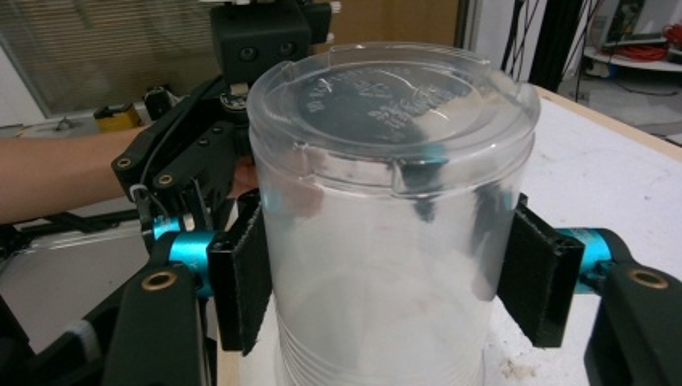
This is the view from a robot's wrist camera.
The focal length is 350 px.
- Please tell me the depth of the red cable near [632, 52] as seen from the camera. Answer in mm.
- approximately 2296 mm
